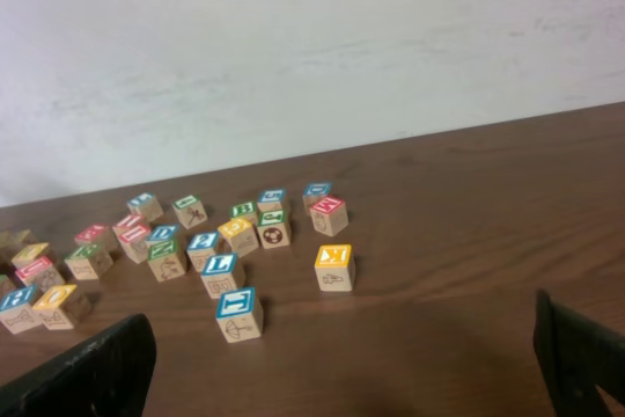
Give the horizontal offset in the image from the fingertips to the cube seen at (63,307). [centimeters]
25.8 cm to the left.
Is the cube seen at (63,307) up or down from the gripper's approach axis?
Down.
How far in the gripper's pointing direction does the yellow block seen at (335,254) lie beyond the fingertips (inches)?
8.7 in.
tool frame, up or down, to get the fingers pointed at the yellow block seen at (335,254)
Down.
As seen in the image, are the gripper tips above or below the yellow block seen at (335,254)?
Below.
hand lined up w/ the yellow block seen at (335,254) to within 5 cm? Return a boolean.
False
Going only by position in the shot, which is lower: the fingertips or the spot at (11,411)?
The spot at (11,411).
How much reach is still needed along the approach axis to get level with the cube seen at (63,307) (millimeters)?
205 mm.
